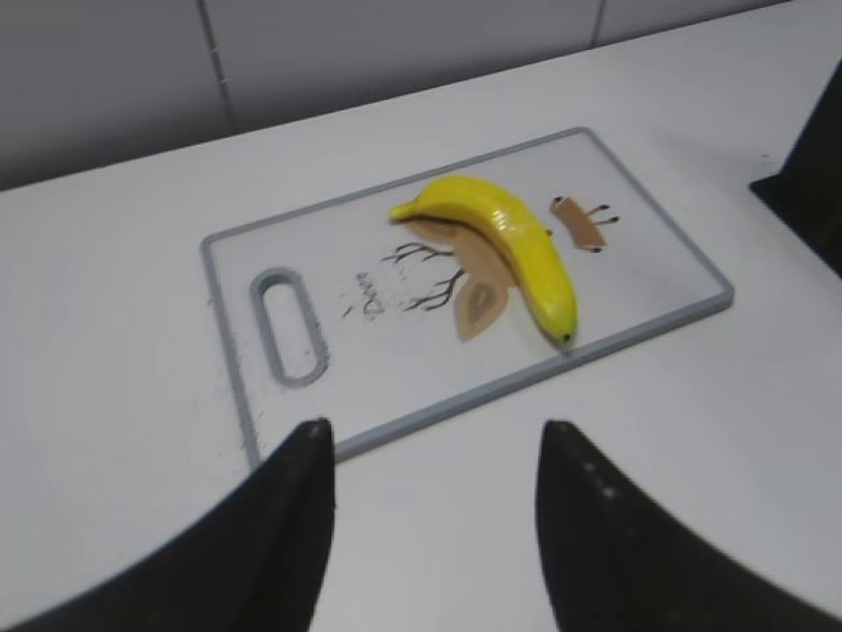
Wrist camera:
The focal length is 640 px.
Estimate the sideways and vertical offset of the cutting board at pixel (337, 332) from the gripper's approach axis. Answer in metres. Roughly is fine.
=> Move 0.07 metres left and 0.12 metres down.
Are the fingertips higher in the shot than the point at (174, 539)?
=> Yes.
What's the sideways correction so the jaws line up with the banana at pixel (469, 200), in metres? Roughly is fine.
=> That's 0.03 metres right.
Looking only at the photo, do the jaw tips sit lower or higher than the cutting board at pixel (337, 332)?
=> The jaw tips are lower in the photo.
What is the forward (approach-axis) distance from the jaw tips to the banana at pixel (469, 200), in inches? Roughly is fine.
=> About 15 inches, forward only.
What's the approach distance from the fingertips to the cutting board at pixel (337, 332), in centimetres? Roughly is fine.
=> 33 centimetres forward.
